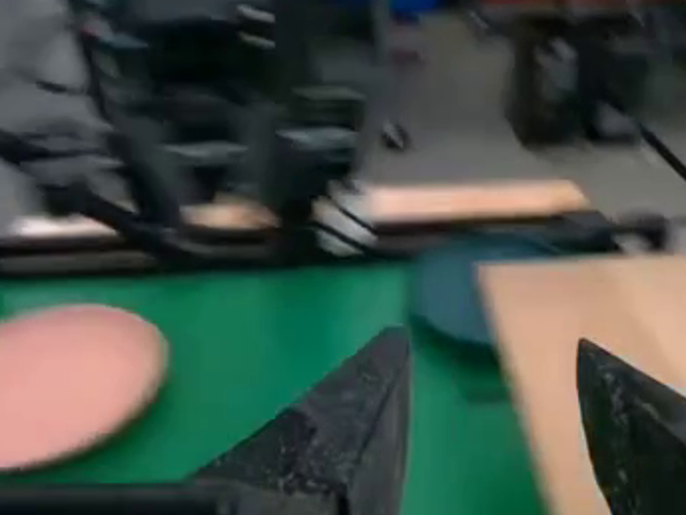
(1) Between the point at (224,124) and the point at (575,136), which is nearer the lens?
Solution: point at (224,124)
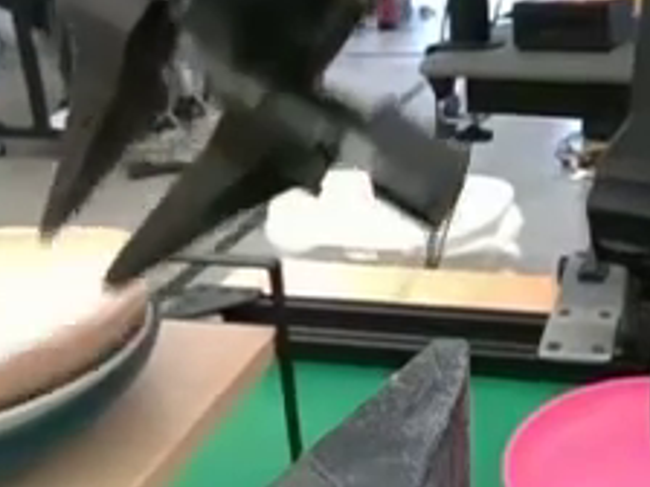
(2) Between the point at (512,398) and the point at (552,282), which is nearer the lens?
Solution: point at (512,398)
